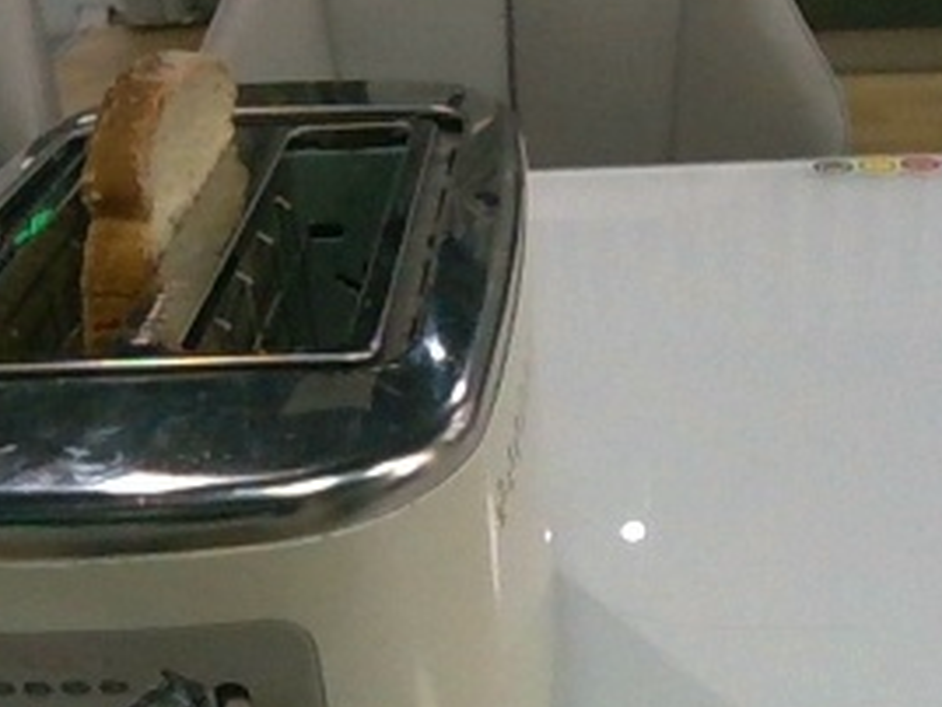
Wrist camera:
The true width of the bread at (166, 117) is 2.5cm.
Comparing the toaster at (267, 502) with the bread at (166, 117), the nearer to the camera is the toaster.
